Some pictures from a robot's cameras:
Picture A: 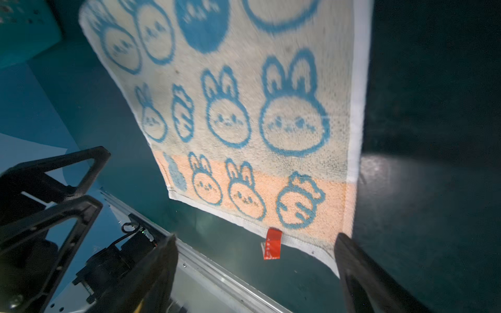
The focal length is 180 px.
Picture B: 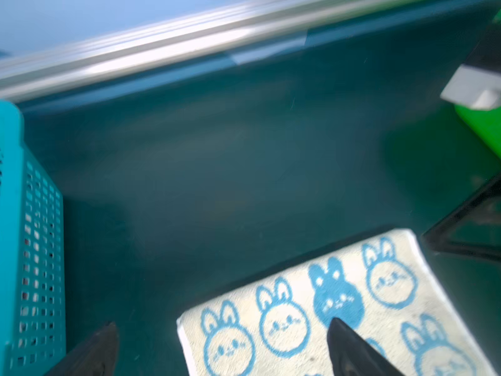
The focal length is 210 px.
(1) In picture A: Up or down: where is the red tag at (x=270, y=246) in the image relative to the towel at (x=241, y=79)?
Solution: Down
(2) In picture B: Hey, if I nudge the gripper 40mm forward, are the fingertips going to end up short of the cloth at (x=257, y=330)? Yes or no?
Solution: Yes
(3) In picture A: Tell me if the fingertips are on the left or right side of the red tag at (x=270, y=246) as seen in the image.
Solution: Left
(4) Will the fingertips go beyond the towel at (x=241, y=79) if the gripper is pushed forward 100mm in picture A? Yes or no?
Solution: Yes
